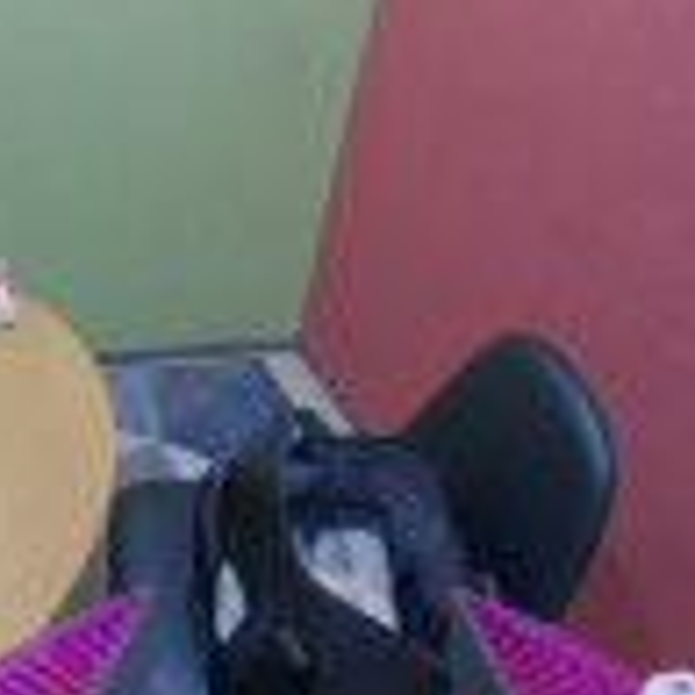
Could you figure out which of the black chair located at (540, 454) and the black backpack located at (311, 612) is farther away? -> The black chair
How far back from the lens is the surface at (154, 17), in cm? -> 135.2 cm
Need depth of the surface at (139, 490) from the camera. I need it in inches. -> 35.6 in
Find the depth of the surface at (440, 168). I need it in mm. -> 1481 mm
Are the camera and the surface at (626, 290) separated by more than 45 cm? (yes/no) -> Yes
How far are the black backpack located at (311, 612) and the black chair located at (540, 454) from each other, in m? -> 0.384 m
